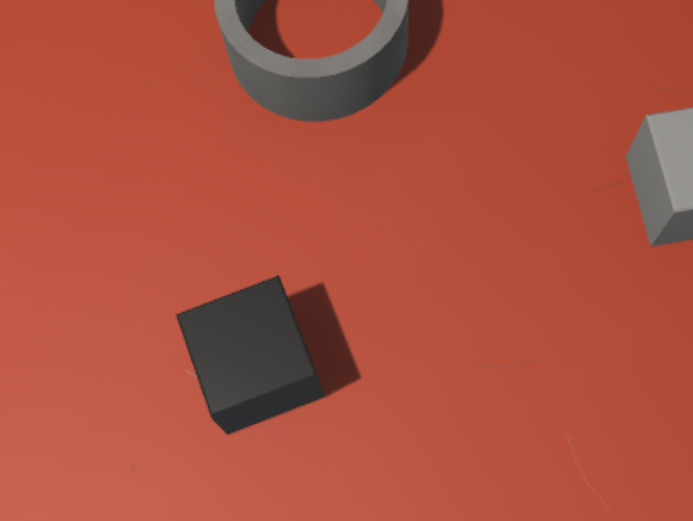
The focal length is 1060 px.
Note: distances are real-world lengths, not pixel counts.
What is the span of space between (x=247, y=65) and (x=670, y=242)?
22.1 cm

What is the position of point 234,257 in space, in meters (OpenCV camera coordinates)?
(-0.056, -0.001, 0.526)

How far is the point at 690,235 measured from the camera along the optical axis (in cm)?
51.1

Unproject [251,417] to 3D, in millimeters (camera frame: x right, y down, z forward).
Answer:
(-43, 72, 483)

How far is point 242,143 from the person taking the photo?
1.789 feet

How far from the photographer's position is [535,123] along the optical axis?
21.32 inches

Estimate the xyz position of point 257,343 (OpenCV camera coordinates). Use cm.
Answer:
(-3.9, 3.6, 46.1)

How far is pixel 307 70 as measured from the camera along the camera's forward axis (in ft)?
1.650

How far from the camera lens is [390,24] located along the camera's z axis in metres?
0.509

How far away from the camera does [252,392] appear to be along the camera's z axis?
17.89 inches

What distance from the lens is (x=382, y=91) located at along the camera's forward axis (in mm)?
546

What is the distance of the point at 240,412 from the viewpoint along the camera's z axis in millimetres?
466

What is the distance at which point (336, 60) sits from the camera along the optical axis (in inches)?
19.84

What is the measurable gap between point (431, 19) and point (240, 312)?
20.2 centimetres
